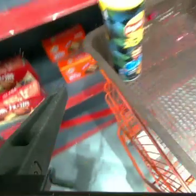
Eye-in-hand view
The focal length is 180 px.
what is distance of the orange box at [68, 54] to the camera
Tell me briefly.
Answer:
Seen from the camera, the orange box at [68, 54] lies at a depth of 0.727 m.
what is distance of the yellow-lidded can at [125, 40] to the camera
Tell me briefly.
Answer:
Seen from the camera, the yellow-lidded can at [125, 40] lies at a depth of 0.263 m.
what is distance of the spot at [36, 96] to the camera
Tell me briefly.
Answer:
Seen from the camera, the spot at [36, 96] lies at a depth of 0.633 m.
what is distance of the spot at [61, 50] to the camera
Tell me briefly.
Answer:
Seen from the camera, the spot at [61, 50] lies at a depth of 0.739 m.
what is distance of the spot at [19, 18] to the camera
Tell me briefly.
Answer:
Seen from the camera, the spot at [19, 18] lies at a depth of 0.353 m.
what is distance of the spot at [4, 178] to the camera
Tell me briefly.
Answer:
Seen from the camera, the spot at [4, 178] lies at a depth of 0.068 m.
